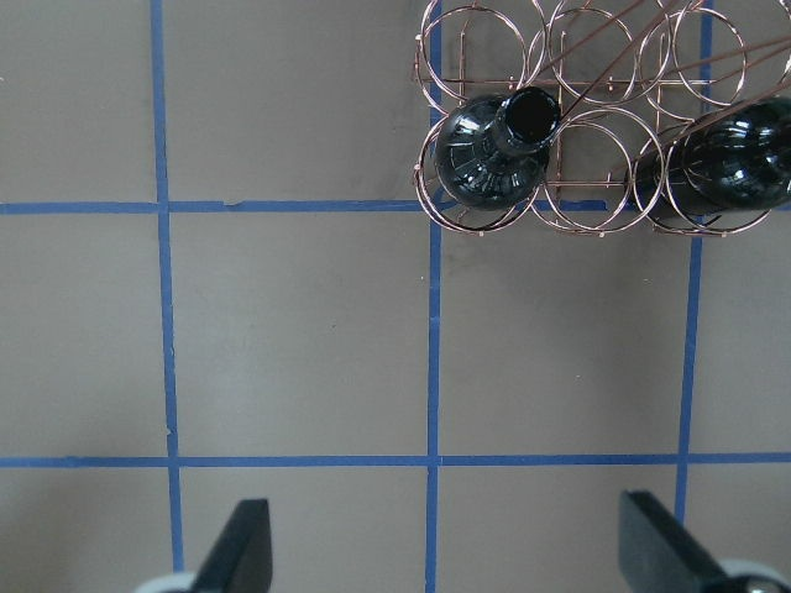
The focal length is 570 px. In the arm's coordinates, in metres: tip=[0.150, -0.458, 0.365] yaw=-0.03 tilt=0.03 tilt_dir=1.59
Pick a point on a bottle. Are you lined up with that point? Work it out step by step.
Bottle: at (496, 138)
Where the gripper would land: (413, 334)
Error right in the picture ≈ 0.039 m
Error up in the picture ≈ 0.129 m
Picture right, in the arm's axes = (cos(yaw), sin(yaw)) = (cos(-0.03), sin(-0.03)) = (1.000, -0.030)
Picture up, in the arm's axes = (-sin(yaw), cos(yaw)) = (0.030, 1.000)
Move = error right · picture right + error up · picture up = 0.039 · (1.000, -0.030) + 0.129 · (0.030, 1.000) = (0.043, 0.128) m
Target = tip + move = (0.150, -0.458) + (0.043, 0.128) = (0.193, -0.330) m
Distance to move = √(0.043² + 0.128²) = 0.135 m
Lined up (within 0.02 m)? 0.135 ≥ 0.02, so no
